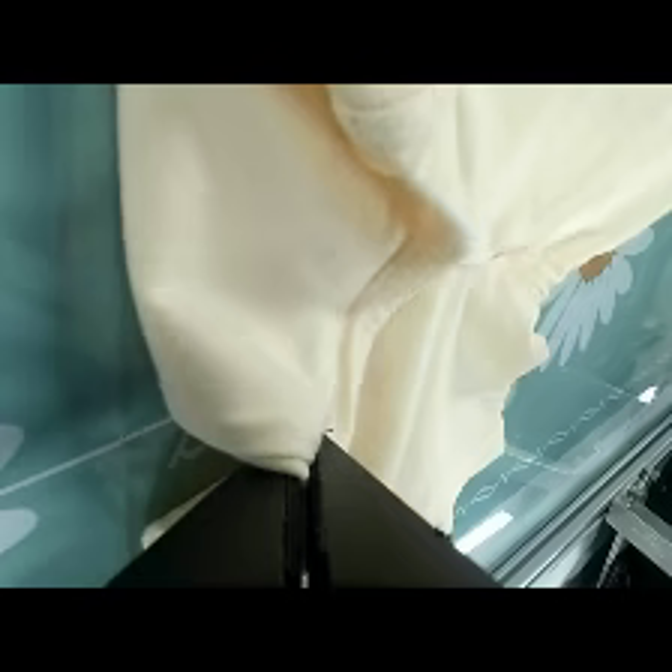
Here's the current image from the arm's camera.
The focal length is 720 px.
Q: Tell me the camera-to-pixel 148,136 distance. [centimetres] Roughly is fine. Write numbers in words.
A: Twelve centimetres.
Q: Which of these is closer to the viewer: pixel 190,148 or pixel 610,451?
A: Pixel 190,148.
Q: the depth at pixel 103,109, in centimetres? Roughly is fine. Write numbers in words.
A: Twelve centimetres.
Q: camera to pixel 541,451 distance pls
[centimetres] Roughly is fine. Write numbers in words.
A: Thirty-six centimetres.
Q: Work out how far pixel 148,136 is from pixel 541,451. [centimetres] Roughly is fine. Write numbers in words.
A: Twenty-nine centimetres.
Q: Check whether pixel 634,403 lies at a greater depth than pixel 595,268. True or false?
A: True.
